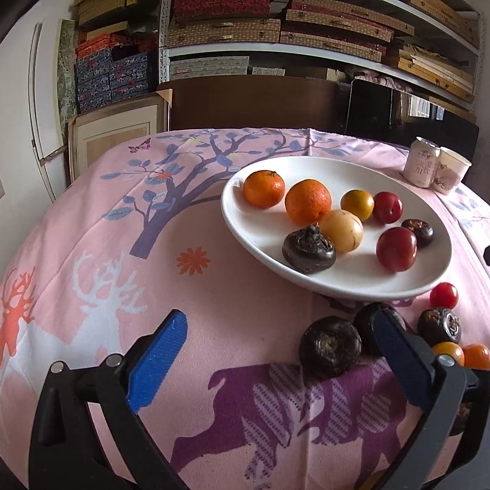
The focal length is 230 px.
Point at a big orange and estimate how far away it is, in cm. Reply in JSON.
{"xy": [308, 198], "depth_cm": 21.2}
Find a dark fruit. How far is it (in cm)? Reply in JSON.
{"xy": [329, 346], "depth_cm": 13.5}
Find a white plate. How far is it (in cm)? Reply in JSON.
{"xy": [357, 276], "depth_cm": 19.3}
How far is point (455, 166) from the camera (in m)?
0.326
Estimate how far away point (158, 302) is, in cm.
16.5
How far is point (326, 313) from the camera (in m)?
0.175
